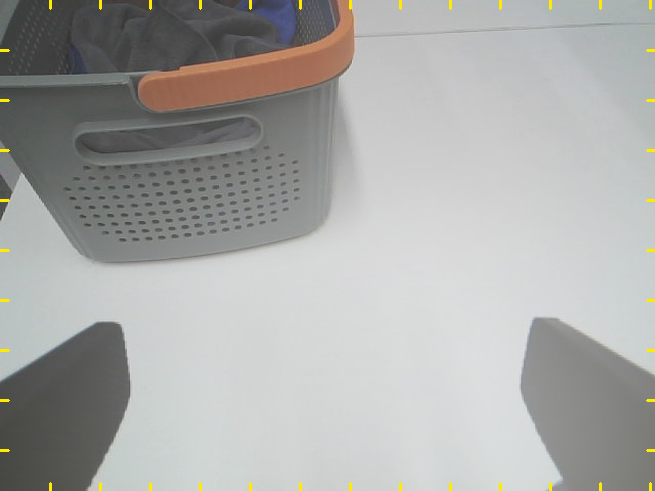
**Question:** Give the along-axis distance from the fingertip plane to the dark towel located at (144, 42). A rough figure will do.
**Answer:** 377 millimetres

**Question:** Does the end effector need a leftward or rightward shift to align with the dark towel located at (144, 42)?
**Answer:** left

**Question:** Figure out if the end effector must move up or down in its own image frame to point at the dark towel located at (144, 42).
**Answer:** up

